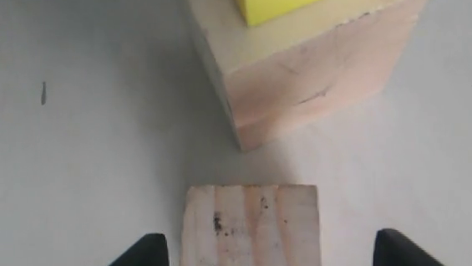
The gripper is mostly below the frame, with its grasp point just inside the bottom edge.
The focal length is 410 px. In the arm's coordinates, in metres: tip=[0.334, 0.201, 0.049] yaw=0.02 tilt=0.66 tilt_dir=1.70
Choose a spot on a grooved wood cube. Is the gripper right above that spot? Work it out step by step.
Grooved wood cube: at (251, 258)
Spot straight below the gripper: (274, 264)
Gap right in the picture ~ -0.008 m
Gap up in the picture ~ 0.002 m
Picture right, in the arm's axes = (cos(yaw), sin(yaw)) = (cos(0.02), sin(0.02)) = (1.000, 0.020)
Picture up, in the arm's axes = (-sin(yaw), cos(yaw)) = (-0.020, 1.000)
Move = gap right * picture right + gap up * picture up = -0.008 * (1.000, 0.020) + 0.002 * (-0.020, 1.000) = (-0.008, 0.002) m
Goal = tip + move = (0.334, 0.201) + (-0.008, 0.002) = (0.326, 0.203) m
Length of the move = sqrt((-0.008)**2 + 0.002**2) = 0.008 m
Lined up (within 0.02 m)? 0.008 < 0.02, so yes
